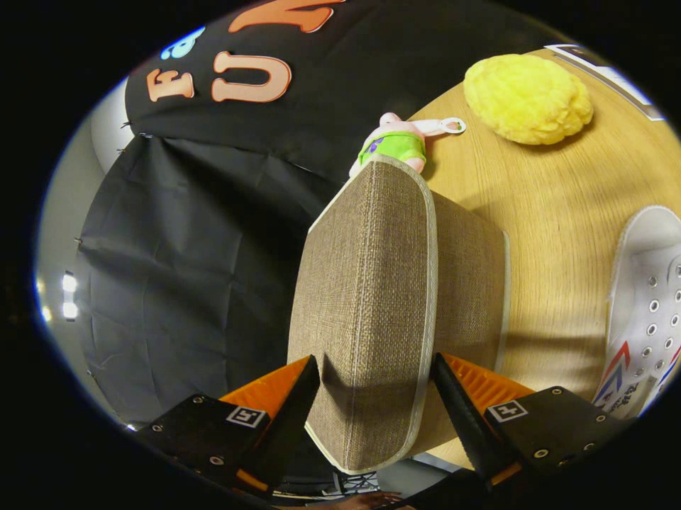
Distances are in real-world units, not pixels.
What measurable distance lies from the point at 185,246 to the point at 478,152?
1033 mm

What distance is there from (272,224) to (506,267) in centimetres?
94.3

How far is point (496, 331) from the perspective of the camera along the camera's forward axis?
0.571ft

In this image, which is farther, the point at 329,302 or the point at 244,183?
the point at 244,183

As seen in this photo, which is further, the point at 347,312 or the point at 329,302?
the point at 329,302

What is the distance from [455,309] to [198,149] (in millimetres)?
1280

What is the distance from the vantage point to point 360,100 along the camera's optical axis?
0.608 m

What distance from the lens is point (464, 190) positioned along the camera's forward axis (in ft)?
0.961

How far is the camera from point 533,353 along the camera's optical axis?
0.490 feet

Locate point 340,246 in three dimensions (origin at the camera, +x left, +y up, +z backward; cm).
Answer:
(0.0, 0.7, -16.2)

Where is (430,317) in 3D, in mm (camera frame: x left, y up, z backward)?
(-53, -43, -127)

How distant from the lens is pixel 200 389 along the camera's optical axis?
0.667 m

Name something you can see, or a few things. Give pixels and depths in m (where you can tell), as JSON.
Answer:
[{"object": "small pink plush toy", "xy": [397, 141], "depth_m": 0.342}, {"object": "wooden table", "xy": [552, 233], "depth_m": 0.158}, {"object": "fluffy yellow plush", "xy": [529, 100]}, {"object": "black cloth booth wall", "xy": [198, 269], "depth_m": 0.830}]

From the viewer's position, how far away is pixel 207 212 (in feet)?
2.943

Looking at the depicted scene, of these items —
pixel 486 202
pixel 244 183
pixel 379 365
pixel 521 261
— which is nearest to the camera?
pixel 379 365

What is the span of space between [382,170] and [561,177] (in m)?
0.199

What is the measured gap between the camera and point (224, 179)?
95.6cm

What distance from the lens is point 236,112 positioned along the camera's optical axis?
0.700 meters
